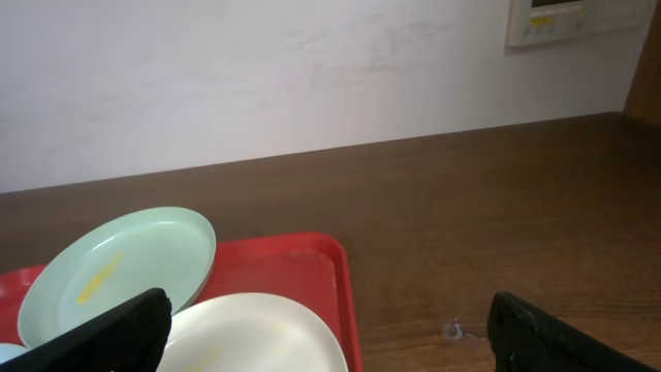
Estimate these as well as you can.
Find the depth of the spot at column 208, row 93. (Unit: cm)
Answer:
around 56.6 cm
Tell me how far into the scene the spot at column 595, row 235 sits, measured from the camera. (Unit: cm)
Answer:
around 34.8 cm
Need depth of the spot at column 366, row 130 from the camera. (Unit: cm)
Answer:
around 61.5 cm
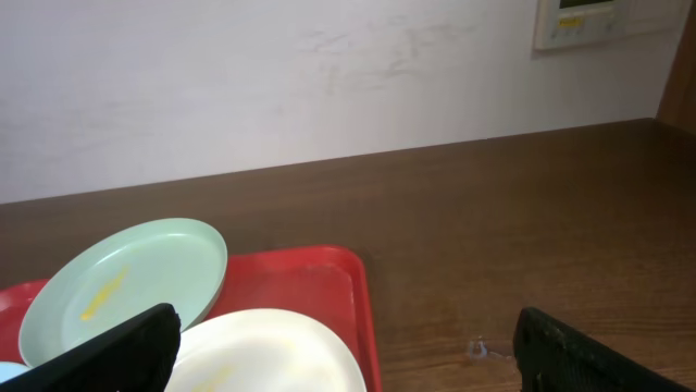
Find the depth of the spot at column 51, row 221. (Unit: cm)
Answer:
around 54.8 cm
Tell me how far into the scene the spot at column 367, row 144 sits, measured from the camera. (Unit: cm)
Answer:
around 61.9 cm
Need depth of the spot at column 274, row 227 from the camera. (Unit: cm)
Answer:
around 45.9 cm
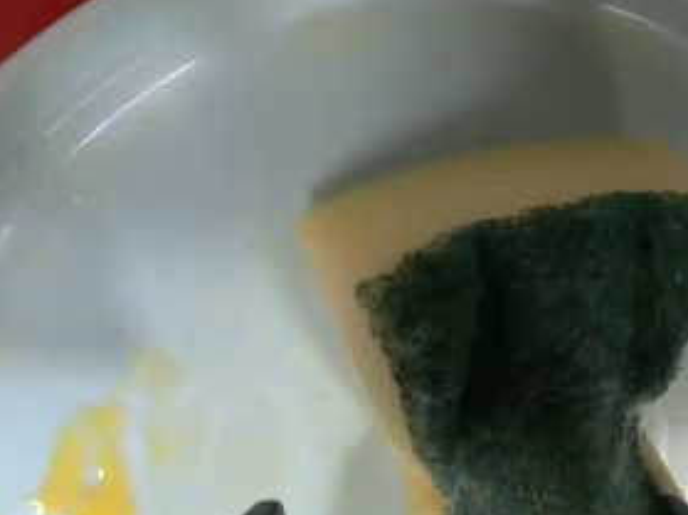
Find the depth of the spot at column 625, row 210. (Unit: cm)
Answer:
around 9.3 cm
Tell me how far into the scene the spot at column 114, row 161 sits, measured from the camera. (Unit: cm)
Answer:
around 11.3 cm
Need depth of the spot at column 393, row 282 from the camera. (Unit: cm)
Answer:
around 9.4 cm
